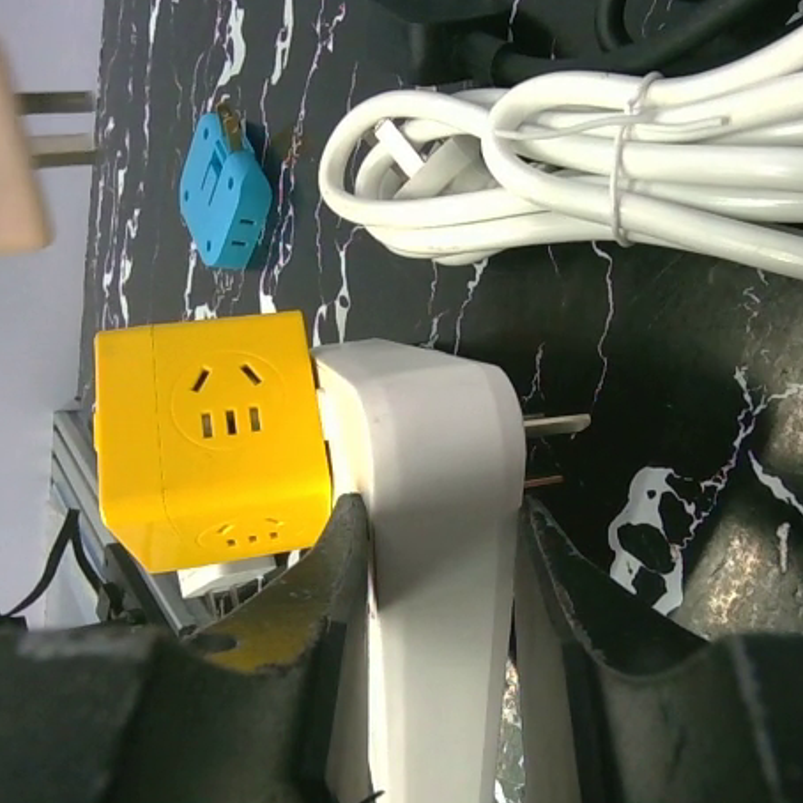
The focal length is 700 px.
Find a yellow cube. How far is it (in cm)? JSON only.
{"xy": [214, 476], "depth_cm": 18.5}
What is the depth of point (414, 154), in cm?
19.1
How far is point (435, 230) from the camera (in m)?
0.177
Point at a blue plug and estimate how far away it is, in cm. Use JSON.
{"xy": [227, 193], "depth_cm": 31.7}
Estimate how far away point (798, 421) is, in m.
0.149
